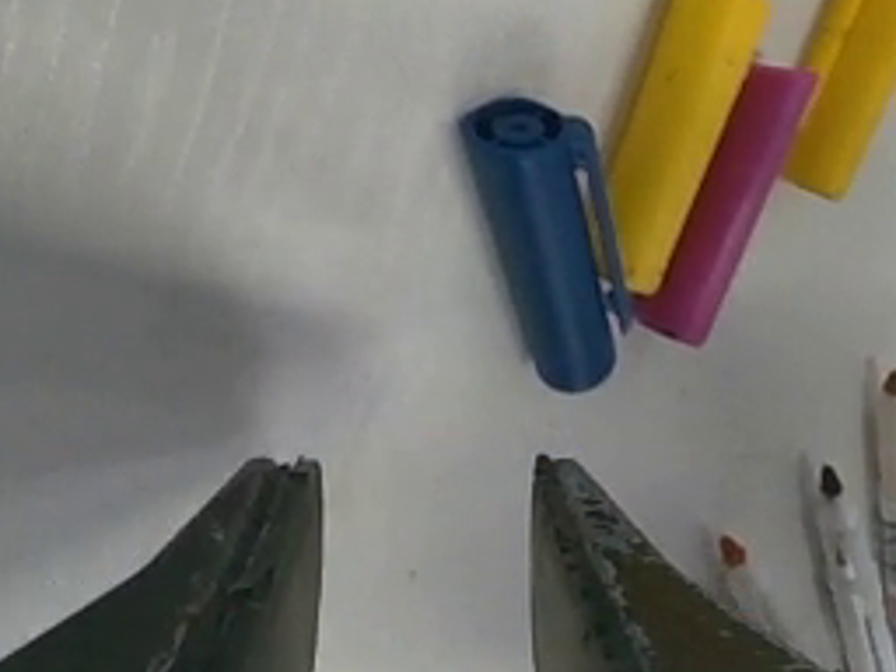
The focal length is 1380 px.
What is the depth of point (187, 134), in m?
0.137
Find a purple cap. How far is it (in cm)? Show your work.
Position in the image: (775, 96)
Opposite edges: (665, 335), (793, 70)
Size in pixels = sqrt((793 - 665)^2 + (335 - 70)^2) = 294 px
Physical size: about 4.0 cm
Depth = focal length * physical size / size in pixels = 1380 * 4.0 / 294 = 18.8 cm
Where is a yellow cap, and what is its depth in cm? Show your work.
Position in the image: (719, 15)
Opposite edges: (631, 114), (717, 145)
Size in pixels = sqrt((717 - 631)^2 + (145 - 114)^2) = 91 px
Physical size: about 1.2 cm
Depth = focal length * physical size / size in pixels = 1380 * 1.2 / 91 = 18.2 cm
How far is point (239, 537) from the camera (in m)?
0.114
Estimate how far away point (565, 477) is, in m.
0.132
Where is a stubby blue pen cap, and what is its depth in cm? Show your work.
Position in the image: (540, 180)
Opposite edges: (503, 257), (610, 224)
Size in pixels = sqrt((610 - 503)^2 + (257 - 224)^2) = 112 px
Physical size: about 1.4 cm
Depth = focal length * physical size / size in pixels = 1380 * 1.4 / 112 = 17.2 cm
